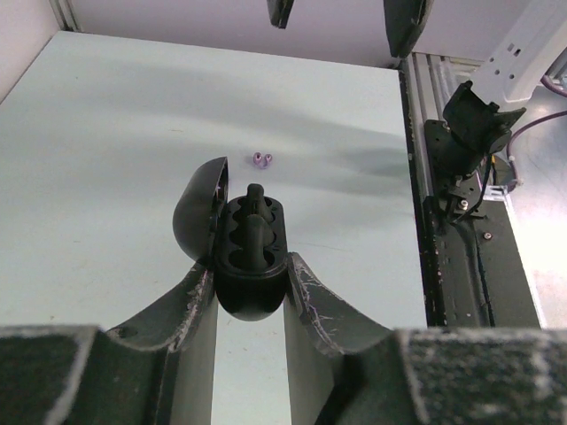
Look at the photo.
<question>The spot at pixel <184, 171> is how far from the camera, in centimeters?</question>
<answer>Around 58.1 centimeters.</answer>
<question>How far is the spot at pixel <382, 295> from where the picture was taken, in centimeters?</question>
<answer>49.8 centimeters.</answer>
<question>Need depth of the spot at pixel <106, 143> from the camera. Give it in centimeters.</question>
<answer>59.7 centimeters or so.</answer>
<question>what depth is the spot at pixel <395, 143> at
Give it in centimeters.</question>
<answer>65.7 centimeters from the camera.</answer>
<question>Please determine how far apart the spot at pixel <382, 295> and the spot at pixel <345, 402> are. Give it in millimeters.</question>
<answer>approx 464 millimeters</answer>
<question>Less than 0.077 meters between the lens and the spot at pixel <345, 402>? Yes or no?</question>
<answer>Yes</answer>
